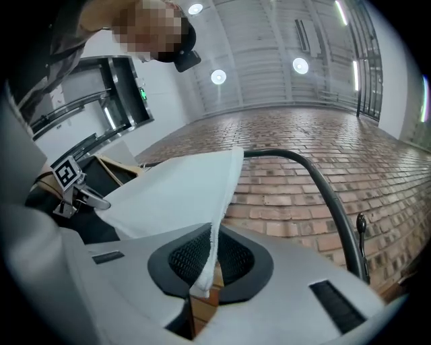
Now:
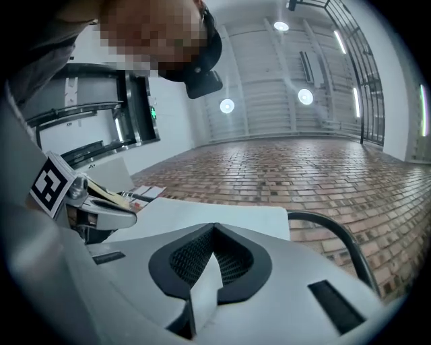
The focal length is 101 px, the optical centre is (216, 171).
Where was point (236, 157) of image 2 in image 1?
[230, 127]
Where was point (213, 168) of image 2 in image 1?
[209, 139]
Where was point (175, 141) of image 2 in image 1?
[169, 118]
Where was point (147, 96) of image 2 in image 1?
[134, 78]
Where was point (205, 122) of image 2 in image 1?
[196, 96]
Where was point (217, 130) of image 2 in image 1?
[210, 102]
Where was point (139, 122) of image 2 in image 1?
[131, 106]
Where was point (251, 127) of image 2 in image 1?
[245, 97]
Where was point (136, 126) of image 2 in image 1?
[128, 110]
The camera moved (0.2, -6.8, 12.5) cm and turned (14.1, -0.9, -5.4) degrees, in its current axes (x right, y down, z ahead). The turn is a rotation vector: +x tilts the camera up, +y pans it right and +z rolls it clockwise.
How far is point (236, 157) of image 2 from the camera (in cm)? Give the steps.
Same point in image 1: (230, 127)
Lens distortion: small
Without the rotation = (230, 127) rotated by (-14.1, 0.9, 5.4) degrees = (233, 156)
Shift in x = 233 - 236 = -3 px, too small to triangulate
Depth: about 149.0 cm
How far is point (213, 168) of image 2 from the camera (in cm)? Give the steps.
Same point in image 1: (209, 139)
Lens distortion: small
Without the rotation = (209, 139) rotated by (-14.1, 0.9, 5.4) degrees = (213, 164)
Shift in y = 164 - 168 = -4 px, too small to triangulate
Depth: about 118.5 cm
